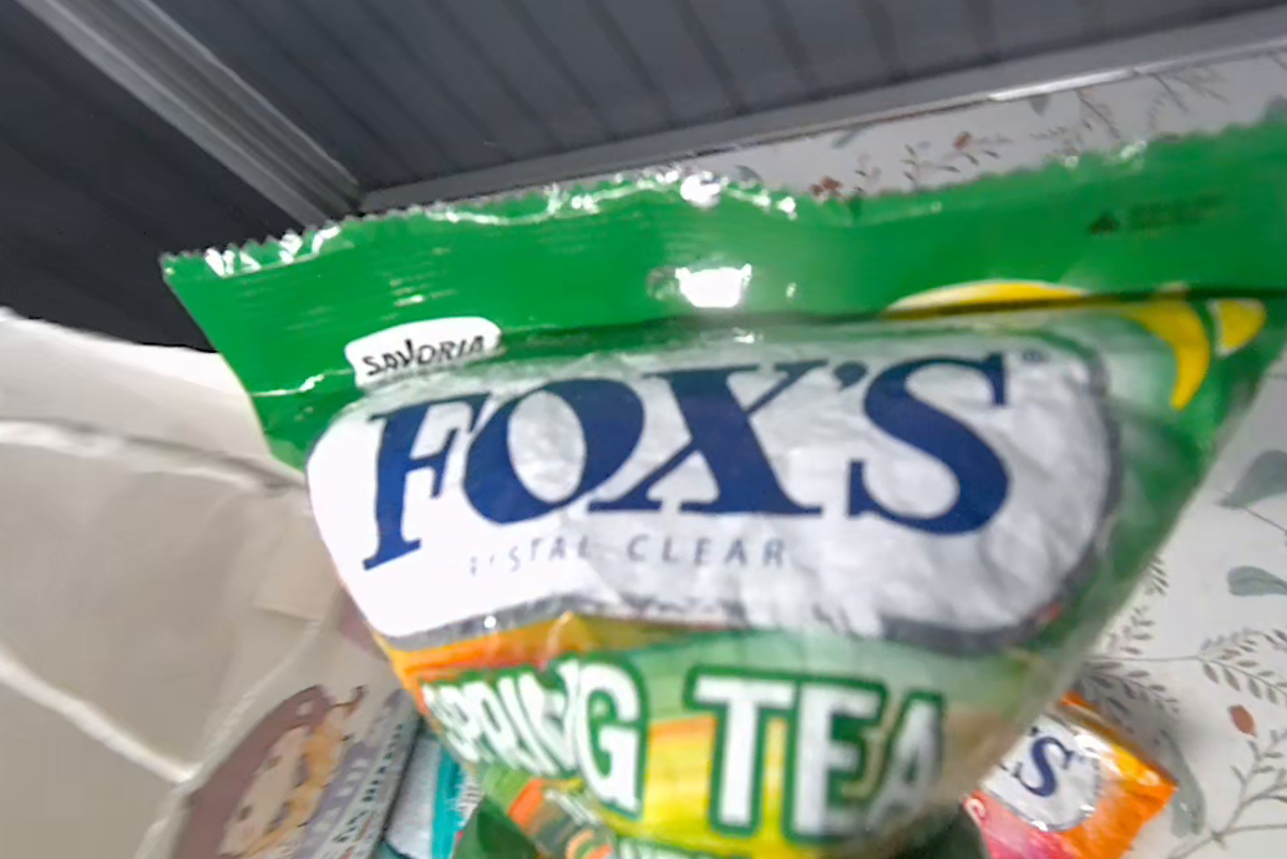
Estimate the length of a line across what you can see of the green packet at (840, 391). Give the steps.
Real span ≈ 8.6 cm
Edges: (419, 700), (1186, 139)
Apparent span = √((1186 - 419)² + (700 - 139)²) = 950 px
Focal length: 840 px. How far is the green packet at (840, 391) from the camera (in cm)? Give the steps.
Depth = focal length · real span / apparent span = 840 · 8.6 / 950 = 7.6 cm
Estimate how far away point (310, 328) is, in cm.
9.4
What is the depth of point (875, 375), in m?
0.08
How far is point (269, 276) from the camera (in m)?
0.09
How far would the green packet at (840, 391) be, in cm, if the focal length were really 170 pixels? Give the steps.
Depth = focal length · real span / apparent span = 170 · 8.6 / 950 = 1.5 cm
